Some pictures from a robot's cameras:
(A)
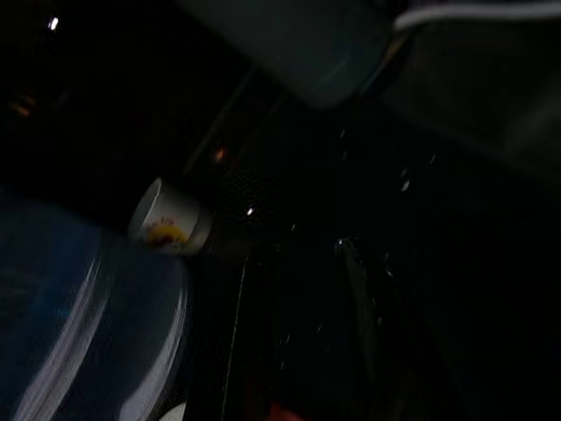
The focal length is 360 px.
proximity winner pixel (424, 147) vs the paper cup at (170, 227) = Pixel (424, 147).
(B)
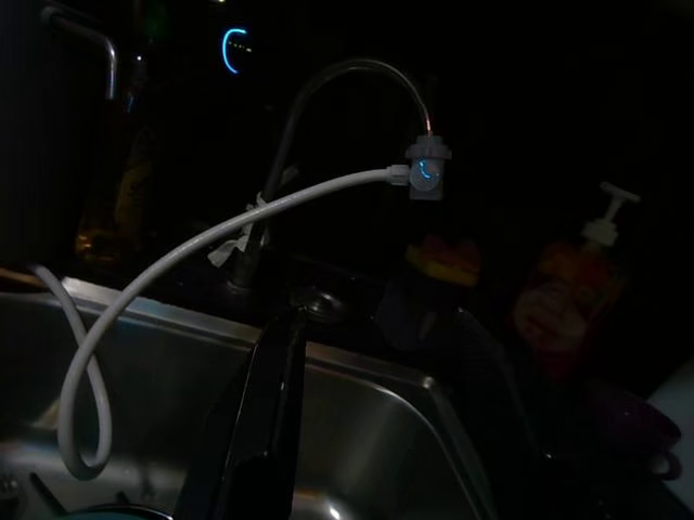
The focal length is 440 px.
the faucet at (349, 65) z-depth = 43cm.
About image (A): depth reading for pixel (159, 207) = 42cm.
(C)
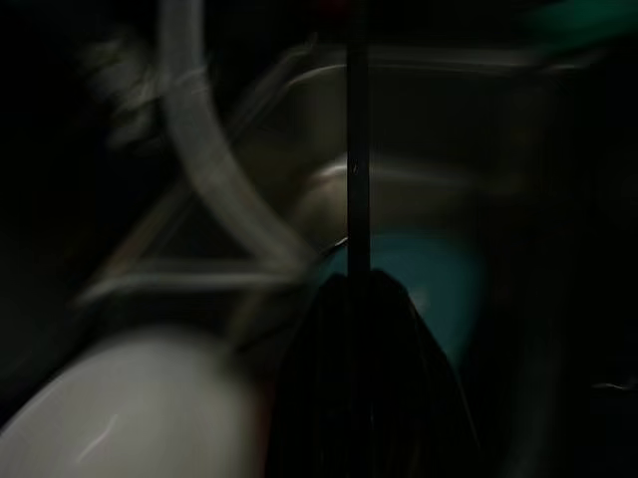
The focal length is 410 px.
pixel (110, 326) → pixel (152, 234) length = 10cm.
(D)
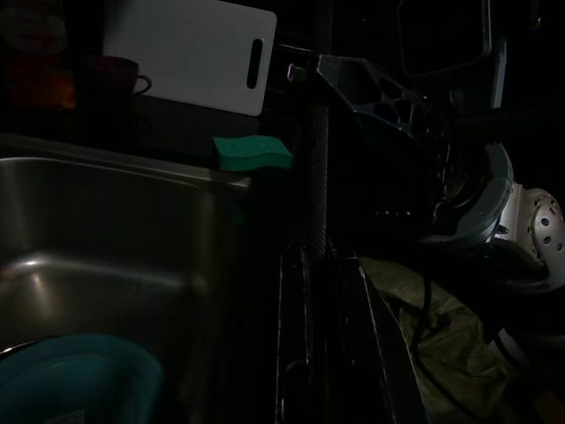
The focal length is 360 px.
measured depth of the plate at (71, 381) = 37cm.
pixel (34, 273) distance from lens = 54cm.
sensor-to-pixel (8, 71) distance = 53cm.
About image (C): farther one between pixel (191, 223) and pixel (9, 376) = Pixel (191, 223).
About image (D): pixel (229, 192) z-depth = 53cm.
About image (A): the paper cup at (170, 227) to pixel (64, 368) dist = 18cm.
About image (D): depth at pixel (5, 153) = 48cm.
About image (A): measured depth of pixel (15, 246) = 36cm.
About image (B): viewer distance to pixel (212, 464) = 6cm.
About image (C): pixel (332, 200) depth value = 66cm.
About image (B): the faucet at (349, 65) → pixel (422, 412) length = 39cm.
